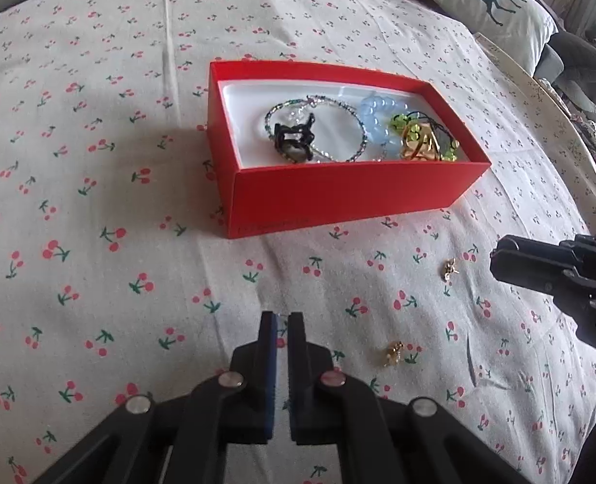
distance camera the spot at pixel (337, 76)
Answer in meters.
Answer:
The depth is 0.184 m.
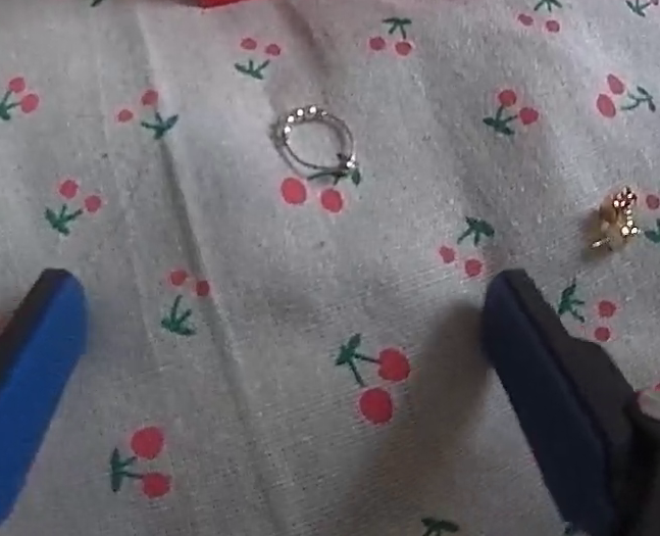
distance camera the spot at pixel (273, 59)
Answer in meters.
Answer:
The depth is 0.138 m.
